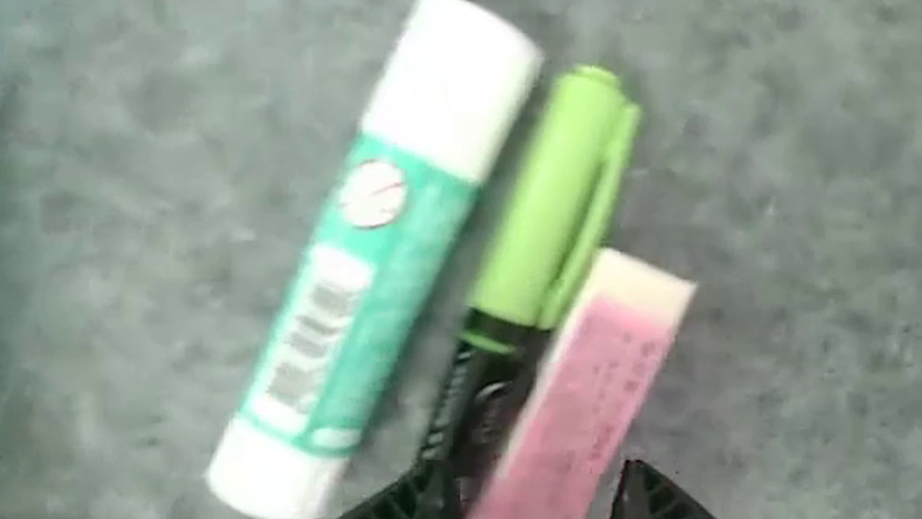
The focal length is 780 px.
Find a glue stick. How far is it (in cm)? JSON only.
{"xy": [452, 89], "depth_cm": 11.8}
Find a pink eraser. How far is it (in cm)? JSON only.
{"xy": [606, 354], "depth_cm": 12.3}
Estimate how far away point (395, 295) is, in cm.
12.1
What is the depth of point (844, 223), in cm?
13.6
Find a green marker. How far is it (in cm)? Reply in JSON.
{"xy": [553, 228], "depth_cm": 12.4}
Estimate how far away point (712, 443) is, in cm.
14.1
